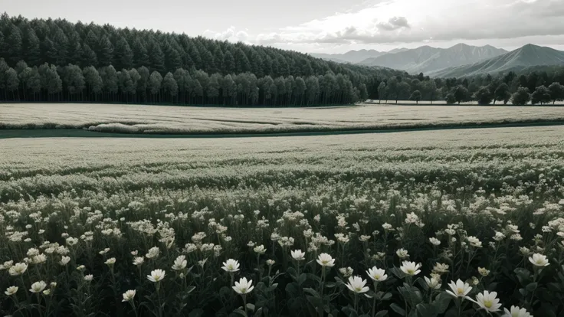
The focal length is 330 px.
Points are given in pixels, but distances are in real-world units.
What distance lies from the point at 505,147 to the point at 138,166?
26624 mm

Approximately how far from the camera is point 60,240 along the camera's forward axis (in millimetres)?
5801

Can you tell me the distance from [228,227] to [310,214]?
1888mm

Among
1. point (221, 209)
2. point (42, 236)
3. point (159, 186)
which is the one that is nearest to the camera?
point (42, 236)

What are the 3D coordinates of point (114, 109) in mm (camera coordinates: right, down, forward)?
(-38286, -11302, 76062)

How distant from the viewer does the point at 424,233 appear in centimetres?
515

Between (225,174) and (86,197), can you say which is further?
(225,174)

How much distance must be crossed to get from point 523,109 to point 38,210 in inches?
3200

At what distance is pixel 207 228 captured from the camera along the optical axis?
5.77m

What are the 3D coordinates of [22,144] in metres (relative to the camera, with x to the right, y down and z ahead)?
(-26.24, -1.43, 33.66)

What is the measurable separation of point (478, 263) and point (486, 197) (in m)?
8.67

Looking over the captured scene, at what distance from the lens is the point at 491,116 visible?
55.7 meters

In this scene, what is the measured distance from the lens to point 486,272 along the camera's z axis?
3.16 meters

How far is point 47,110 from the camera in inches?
2537

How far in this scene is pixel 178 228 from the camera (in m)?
5.80

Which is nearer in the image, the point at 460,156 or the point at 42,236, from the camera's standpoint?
the point at 42,236

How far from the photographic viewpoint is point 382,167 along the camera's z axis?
55.9ft

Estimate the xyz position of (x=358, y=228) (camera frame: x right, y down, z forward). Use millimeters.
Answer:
(1121, 1031, 4891)

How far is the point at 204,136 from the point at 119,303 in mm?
43229

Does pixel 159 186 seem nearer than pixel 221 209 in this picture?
No

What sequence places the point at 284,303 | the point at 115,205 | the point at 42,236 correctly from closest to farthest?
the point at 284,303, the point at 42,236, the point at 115,205

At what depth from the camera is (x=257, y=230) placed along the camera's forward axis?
5.18m

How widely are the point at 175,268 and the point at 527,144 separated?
30572 millimetres
